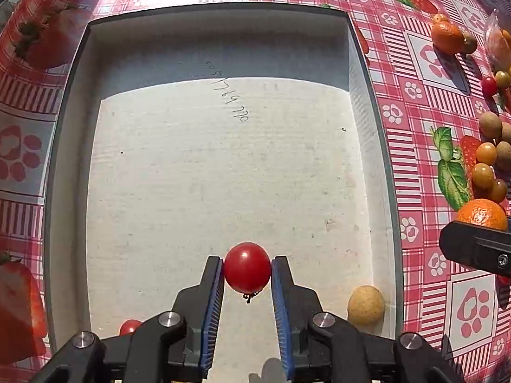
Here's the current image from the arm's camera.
**How wide is the cherry tomato located at (247, 266) from the gripper's point of view?**
0.021m

**The tan round fruit located at (365, 304) and the cherry tomato located at (247, 266): which is further from the camera?**
the tan round fruit

**Between the tan round fruit located at (365, 304) and the cherry tomato located at (247, 266), how far is it?**
0.102m

